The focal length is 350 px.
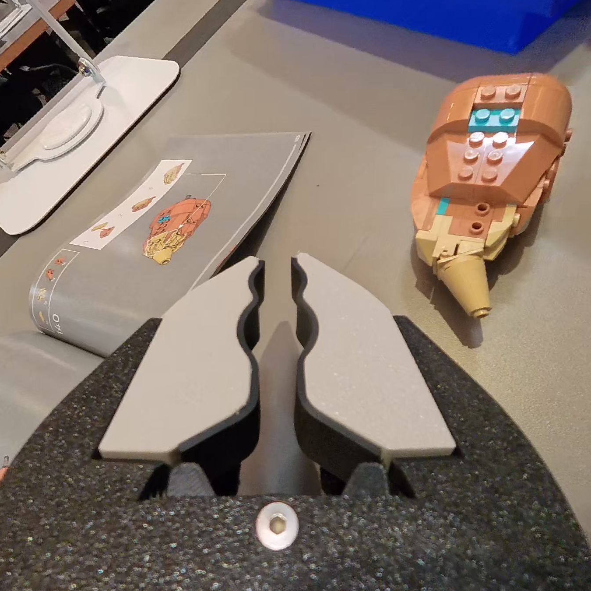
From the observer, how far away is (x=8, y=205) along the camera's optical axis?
12.56 inches

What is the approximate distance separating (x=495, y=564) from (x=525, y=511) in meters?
0.01

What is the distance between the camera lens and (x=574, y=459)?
12.0 cm

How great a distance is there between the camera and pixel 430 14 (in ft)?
0.73

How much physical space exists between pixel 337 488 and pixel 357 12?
326 mm

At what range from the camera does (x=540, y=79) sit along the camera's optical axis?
0.425 ft

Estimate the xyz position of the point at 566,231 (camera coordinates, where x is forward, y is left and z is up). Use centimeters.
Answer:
(15.3, -11.3, 2.7)

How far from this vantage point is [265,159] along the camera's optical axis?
232mm

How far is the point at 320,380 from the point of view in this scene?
78mm

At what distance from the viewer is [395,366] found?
0.08m

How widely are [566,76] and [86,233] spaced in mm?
292

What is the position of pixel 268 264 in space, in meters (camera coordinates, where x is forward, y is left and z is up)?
(0.196, 0.016, 0.017)

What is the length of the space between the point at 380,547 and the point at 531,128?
0.466 ft

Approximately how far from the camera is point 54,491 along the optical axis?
0.186 ft

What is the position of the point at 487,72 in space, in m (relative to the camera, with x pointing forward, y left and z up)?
(0.206, -0.111, 0.129)

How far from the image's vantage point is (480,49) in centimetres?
21.7
